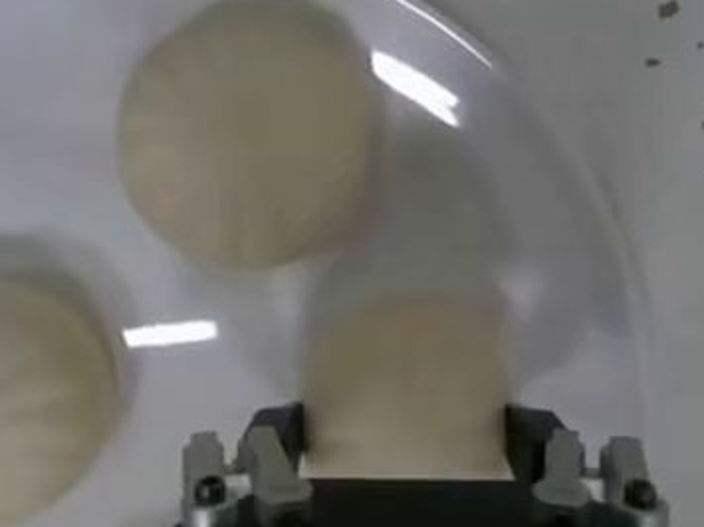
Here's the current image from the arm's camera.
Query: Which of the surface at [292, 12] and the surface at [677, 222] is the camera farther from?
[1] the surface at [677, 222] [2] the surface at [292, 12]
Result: 1
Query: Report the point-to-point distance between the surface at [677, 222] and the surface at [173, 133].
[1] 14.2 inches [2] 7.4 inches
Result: 2
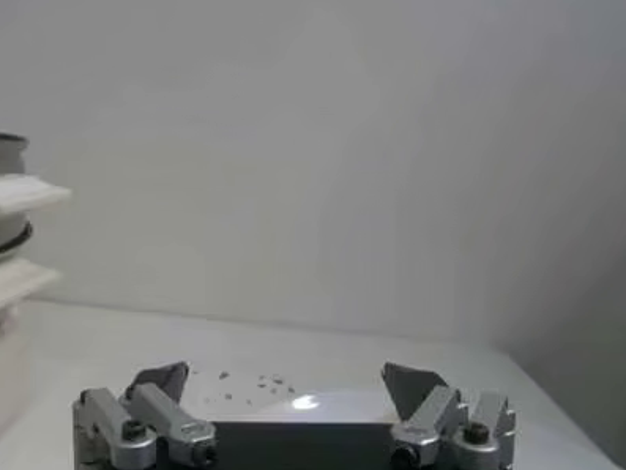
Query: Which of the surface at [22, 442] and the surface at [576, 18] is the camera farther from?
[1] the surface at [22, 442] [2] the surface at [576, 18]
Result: 2
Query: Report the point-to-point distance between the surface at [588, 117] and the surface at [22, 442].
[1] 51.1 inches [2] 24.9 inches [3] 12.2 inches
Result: 2
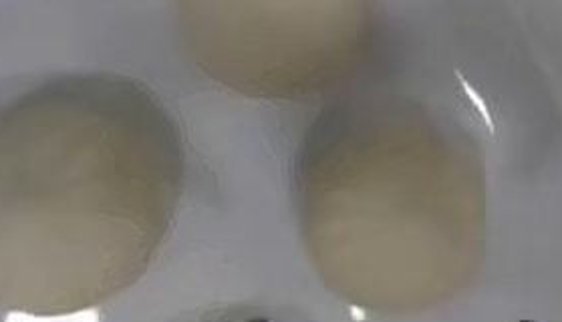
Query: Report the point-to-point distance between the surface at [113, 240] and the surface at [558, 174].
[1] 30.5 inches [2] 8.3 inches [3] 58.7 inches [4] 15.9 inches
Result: 2
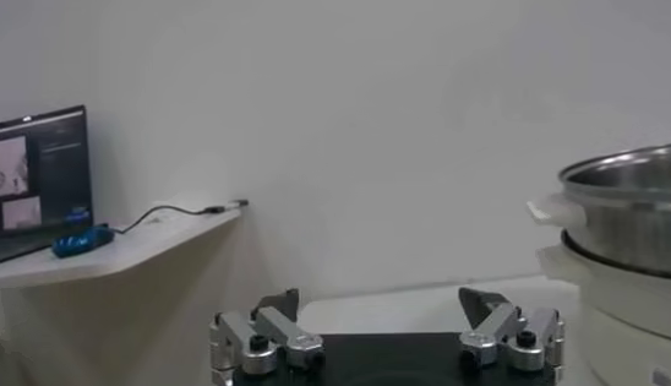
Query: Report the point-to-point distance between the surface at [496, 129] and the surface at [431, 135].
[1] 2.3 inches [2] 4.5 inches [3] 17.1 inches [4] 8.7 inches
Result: 2
